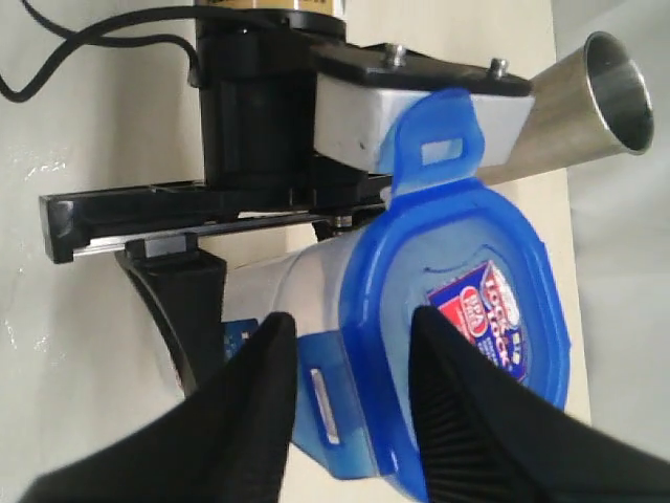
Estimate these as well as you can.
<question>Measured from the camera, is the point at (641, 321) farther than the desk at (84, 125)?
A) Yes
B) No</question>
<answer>A) Yes</answer>
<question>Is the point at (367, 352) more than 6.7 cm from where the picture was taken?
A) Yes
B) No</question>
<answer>A) Yes</answer>
